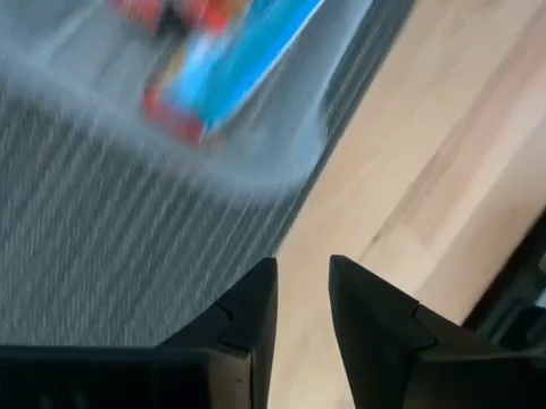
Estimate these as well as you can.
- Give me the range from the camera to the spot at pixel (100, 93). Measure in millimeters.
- 166mm
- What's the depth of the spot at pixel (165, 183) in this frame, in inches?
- 7.1in
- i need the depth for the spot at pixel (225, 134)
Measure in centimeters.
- 18.5cm
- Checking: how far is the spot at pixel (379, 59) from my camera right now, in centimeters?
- 20.7cm
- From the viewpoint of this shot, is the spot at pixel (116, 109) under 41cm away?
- yes
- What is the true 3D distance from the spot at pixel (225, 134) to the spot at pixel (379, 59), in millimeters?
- 97mm
